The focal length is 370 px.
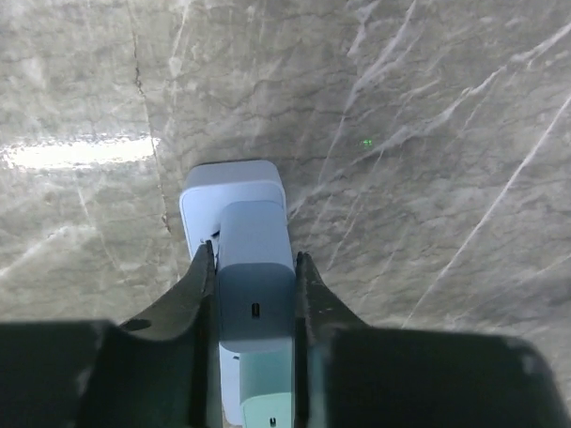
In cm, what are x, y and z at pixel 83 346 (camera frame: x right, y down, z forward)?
(-1.8, 1.2, 3.2)

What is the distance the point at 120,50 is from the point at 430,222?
175 mm

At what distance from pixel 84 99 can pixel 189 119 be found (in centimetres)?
4.2

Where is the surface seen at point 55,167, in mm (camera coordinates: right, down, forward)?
(-102, -21, 160)

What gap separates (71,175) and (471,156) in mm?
195

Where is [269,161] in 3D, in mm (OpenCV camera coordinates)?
(-7, -24, 166)

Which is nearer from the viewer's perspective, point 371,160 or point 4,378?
point 4,378

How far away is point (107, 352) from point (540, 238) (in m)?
0.262

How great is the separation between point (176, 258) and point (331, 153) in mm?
98

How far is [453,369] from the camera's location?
0.102 ft

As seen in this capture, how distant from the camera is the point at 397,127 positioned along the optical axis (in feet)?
0.575

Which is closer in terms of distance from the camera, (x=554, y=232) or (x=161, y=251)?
(x=161, y=251)

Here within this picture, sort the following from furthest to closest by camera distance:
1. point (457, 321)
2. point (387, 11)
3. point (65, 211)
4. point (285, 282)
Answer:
1. point (457, 321)
2. point (65, 211)
3. point (387, 11)
4. point (285, 282)

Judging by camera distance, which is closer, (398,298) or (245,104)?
(245,104)

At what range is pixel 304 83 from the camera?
0.158 m

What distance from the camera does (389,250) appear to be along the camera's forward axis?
0.214 meters

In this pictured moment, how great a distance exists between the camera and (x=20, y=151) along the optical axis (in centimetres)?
15.5

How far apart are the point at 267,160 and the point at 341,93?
0.045 meters

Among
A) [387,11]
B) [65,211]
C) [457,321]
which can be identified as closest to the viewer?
[387,11]

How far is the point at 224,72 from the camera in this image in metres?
0.151

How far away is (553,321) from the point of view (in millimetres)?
275

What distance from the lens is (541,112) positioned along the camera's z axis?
18.3cm

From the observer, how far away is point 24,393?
2.9cm
